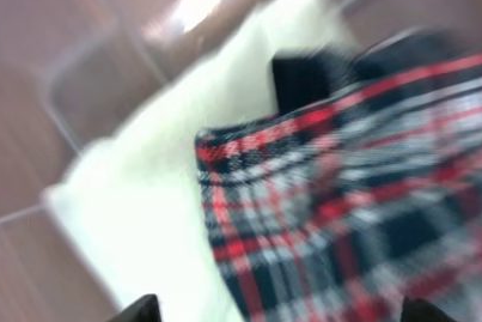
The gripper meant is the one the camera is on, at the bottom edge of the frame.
[INFO] the cloth at (x=124, y=199) lateral displacement from the jaws: left: 65mm
[INFO] gripper advance to level with the cloth at (x=124, y=199): 60mm
